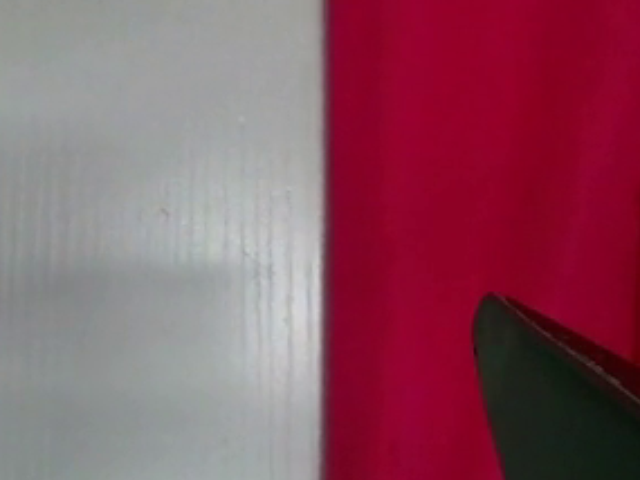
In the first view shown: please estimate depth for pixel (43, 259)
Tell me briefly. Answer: The camera sees pixel (43, 259) at a depth of 0.245 m.
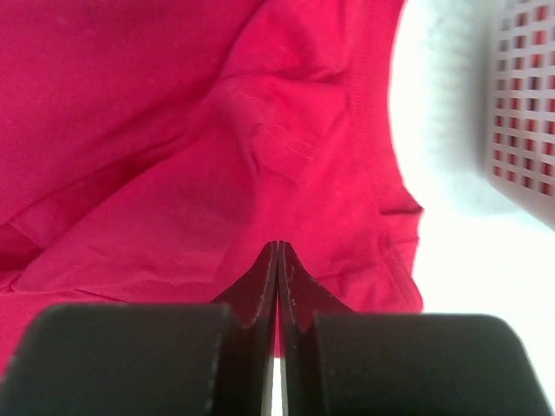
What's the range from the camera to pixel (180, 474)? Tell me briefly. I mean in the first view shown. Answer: Pixel (180, 474) is at a depth of 0.255 m.
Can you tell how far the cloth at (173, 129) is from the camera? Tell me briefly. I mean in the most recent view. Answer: Measured from the camera, the cloth at (173, 129) is 0.182 m away.
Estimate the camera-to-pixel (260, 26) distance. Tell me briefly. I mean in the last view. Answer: The distance between the lens and pixel (260, 26) is 0.172 m.
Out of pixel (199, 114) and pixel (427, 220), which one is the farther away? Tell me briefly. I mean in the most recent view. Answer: Of pixel (199, 114) and pixel (427, 220), the one with the larger depth is pixel (427, 220).
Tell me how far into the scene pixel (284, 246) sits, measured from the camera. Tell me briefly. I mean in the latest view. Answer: The camera sees pixel (284, 246) at a depth of 0.142 m.
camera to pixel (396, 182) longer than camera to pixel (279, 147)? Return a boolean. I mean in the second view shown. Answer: true
